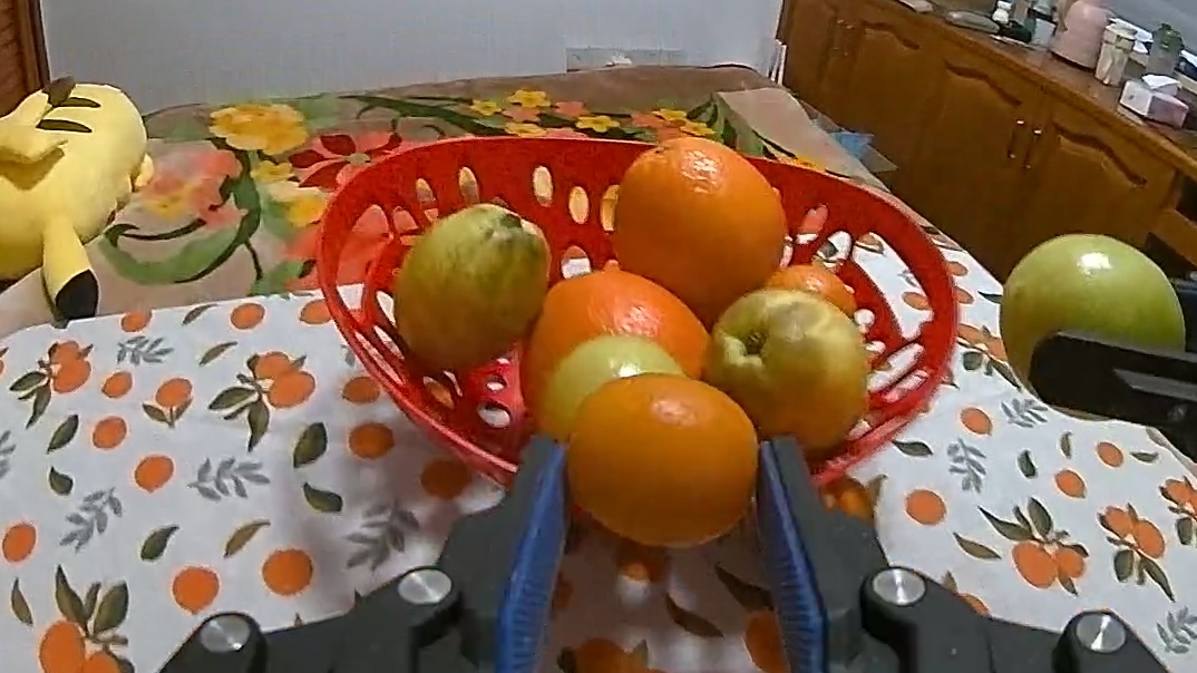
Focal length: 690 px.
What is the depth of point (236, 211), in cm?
87.6
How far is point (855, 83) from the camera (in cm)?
201.0
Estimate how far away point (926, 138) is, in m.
1.76
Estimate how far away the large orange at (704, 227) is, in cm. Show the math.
Physical size ≈ 7.7 cm
Opposite edges: (626, 174), (771, 272)
Apparent size = sqrt((771 - 626)^2 + (272 - 174)^2) = 175 px
Depth = focal length * physical size / apparent size = 690 * 7.7 / 175 = 30.4 cm
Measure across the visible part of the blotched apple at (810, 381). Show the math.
Physical size ≈ 5.9 cm
Opposite edges: (733, 304), (853, 425)
Apparent size = sqrt((853 - 733)^2 + (425 - 304)^2) = 170 px
